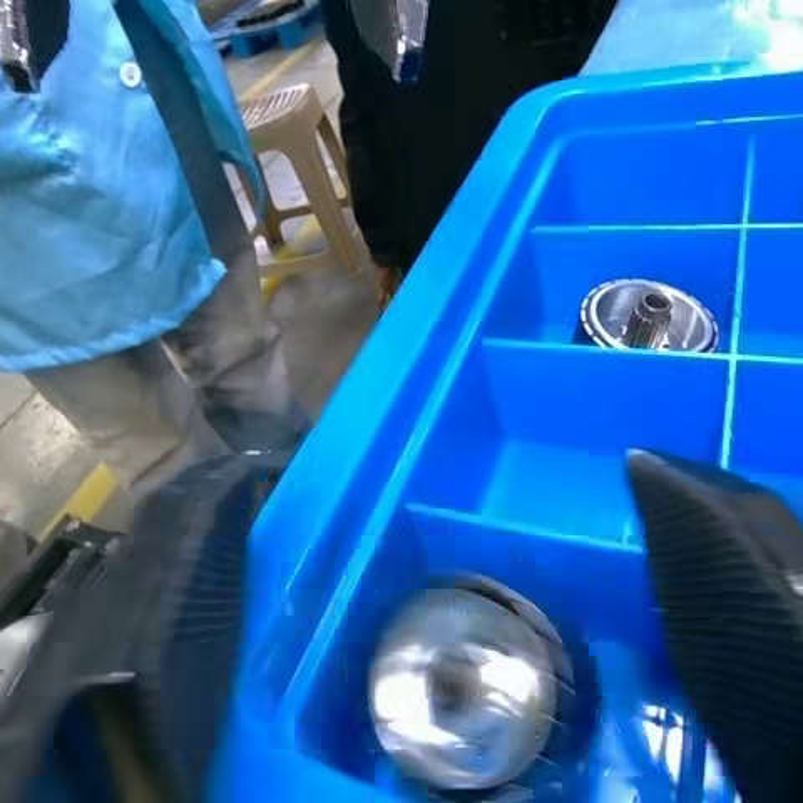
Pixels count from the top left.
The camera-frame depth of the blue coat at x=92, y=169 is 582 millimeters.
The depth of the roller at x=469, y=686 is 99 millimeters.
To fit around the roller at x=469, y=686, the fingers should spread 33 millimeters.
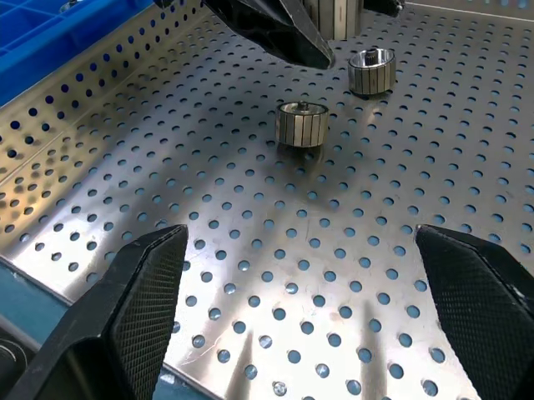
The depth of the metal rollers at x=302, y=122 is 211 millimeters.
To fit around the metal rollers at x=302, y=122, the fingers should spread 35 millimeters.
